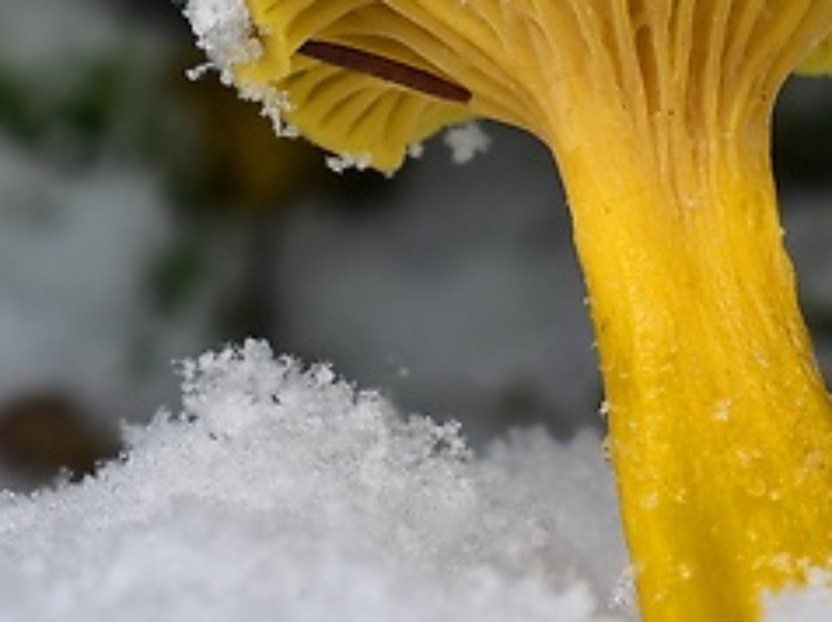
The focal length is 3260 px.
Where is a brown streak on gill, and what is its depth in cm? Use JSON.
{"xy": [386, 71], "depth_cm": 21.3}
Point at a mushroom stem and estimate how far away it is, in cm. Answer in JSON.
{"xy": [700, 368], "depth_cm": 20.0}
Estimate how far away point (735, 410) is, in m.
0.20
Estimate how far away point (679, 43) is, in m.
0.20
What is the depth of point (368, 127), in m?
0.23
